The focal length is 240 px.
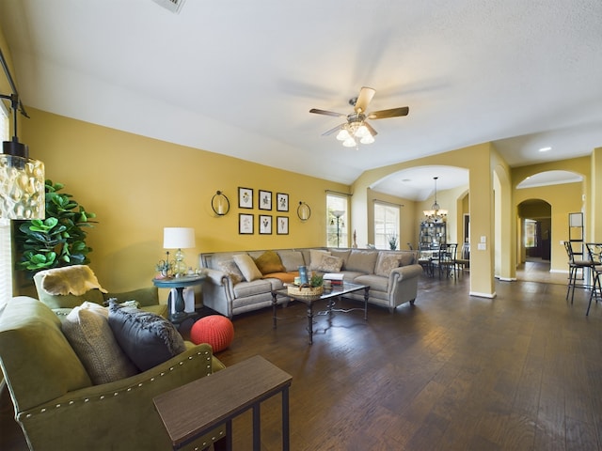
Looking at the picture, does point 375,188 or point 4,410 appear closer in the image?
point 4,410

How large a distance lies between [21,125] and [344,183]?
19.6 ft

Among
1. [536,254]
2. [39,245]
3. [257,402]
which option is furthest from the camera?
[536,254]

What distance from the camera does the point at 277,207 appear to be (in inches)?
208

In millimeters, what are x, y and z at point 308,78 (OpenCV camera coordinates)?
(90, -1650, 2711)

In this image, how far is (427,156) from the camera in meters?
5.40

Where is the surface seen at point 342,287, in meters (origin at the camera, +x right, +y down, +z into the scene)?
(0.61, 0.90, 3.54)

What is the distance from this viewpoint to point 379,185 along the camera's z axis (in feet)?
25.5

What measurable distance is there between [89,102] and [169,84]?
106 cm

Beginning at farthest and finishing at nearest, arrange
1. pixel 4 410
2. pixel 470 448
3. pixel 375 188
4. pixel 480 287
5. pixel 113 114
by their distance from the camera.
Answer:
1. pixel 375 188
2. pixel 480 287
3. pixel 113 114
4. pixel 4 410
5. pixel 470 448

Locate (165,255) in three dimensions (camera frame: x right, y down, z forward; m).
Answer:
(-2.09, 0.45, 3.71)

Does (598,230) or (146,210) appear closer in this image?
(146,210)

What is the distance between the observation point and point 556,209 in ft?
26.0

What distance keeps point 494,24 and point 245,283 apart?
3983mm

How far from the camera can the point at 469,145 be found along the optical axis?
4.74 m

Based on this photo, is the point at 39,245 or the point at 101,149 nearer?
the point at 39,245

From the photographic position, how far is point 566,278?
6562 mm

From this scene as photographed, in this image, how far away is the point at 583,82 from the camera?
279cm

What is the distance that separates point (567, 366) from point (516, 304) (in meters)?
2.28

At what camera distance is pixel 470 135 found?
14.1 ft

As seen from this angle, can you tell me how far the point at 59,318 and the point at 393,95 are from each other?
3.74 m

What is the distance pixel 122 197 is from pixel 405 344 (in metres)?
4.09

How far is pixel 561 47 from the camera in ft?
7.47
